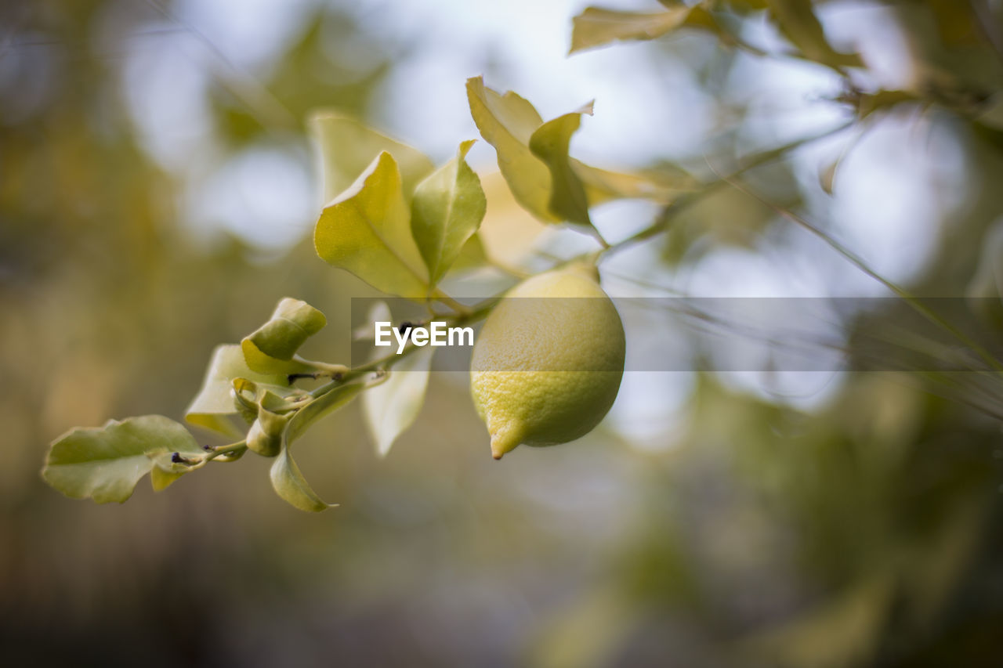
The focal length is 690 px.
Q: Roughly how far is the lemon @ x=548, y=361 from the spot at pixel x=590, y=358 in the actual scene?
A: 1.5 cm.
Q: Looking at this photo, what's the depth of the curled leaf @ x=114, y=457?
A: 25.8 cm.
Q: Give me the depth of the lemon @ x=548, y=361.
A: 25.1 cm.
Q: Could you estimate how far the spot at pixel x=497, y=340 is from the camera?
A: 26.4 cm.
